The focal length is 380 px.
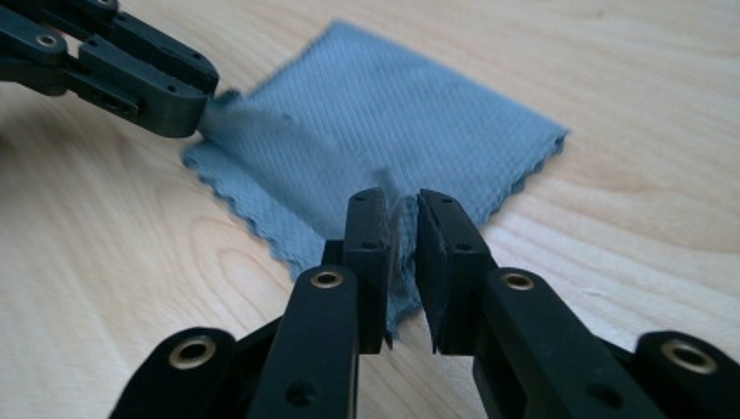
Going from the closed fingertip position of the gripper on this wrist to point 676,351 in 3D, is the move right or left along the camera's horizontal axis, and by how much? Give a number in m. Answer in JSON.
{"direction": "right", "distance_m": 0.037}

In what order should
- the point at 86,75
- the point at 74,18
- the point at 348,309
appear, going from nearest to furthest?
1. the point at 348,309
2. the point at 86,75
3. the point at 74,18

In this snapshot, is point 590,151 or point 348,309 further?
point 590,151

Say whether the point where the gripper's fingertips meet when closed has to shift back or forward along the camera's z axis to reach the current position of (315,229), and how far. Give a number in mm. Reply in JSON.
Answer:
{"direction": "forward", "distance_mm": 30}

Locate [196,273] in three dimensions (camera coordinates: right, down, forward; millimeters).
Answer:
(-65, 24, 143)

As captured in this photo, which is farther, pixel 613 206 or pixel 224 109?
pixel 224 109

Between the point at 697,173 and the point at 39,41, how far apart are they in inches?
9.18

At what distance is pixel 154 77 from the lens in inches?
4.96

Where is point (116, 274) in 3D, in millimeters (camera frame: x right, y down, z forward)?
(-99, 26, 147)

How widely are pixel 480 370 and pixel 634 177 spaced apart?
11.8 cm

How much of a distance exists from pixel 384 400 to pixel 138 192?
0.454ft

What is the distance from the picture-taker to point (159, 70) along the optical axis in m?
0.145

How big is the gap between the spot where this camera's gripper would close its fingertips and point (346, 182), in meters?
0.040

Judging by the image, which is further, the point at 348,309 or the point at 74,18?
the point at 74,18

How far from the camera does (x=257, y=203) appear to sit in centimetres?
15.7

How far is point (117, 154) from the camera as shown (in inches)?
7.29

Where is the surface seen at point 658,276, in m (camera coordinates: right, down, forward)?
(0.094, 0.022, 0.122)

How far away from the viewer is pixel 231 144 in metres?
0.168

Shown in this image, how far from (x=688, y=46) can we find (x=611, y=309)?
150mm

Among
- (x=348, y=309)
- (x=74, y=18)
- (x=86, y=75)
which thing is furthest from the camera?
(x=74, y=18)

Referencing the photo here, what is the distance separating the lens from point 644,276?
123mm

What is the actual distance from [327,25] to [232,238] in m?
0.148

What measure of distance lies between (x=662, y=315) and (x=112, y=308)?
7.32 inches

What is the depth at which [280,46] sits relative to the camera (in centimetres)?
22.2

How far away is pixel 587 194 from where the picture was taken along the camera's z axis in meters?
0.142

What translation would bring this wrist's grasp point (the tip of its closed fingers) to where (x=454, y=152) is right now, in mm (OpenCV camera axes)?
(26, -29, 41)

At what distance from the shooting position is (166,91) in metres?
0.125
